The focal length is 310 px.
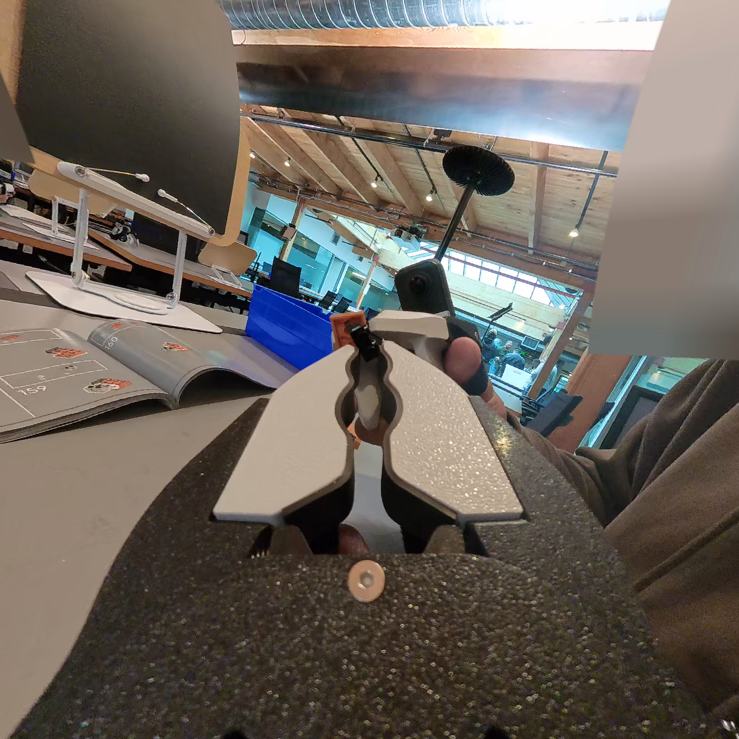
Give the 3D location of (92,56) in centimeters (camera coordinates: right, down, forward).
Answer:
(-36.5, -41.2, 40.8)

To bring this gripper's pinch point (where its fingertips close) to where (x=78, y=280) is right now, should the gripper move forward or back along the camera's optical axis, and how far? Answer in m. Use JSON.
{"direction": "forward", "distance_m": 0.307}

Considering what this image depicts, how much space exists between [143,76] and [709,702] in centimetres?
82.7

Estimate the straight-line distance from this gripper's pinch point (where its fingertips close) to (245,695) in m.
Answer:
0.118

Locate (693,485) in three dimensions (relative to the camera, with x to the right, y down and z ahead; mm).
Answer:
(212, 76, 203)

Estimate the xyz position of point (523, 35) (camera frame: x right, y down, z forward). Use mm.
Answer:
(931, -2018, 1876)

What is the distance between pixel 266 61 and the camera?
3001 millimetres

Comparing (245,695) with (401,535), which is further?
(401,535)

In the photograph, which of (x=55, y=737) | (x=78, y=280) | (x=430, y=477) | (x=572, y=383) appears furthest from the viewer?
(x=572, y=383)

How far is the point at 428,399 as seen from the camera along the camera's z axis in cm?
9.4

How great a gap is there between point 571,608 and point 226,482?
0.068m

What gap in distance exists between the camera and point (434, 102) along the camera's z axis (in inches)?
87.69

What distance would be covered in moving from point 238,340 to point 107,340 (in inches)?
11.10

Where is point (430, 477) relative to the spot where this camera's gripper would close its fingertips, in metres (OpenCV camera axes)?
(0.015, 0.034, -0.073)

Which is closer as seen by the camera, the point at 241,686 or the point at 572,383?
the point at 241,686

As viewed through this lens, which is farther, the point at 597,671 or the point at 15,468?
the point at 15,468

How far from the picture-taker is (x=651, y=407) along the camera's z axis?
0.826 meters

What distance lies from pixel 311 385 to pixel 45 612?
0.134 meters

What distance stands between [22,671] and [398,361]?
15.9 cm

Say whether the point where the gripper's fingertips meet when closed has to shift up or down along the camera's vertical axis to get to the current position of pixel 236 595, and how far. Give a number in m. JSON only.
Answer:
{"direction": "down", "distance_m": 0.045}

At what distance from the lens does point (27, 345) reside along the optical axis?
24.4 centimetres

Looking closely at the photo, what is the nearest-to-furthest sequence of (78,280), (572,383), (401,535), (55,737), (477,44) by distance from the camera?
1. (55,737)
2. (401,535)
3. (78,280)
4. (572,383)
5. (477,44)

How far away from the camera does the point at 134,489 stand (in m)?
0.183

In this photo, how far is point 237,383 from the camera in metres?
0.385

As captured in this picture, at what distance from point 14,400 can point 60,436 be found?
3.7 centimetres

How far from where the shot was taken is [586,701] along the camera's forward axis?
0.127 ft

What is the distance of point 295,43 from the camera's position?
2748mm
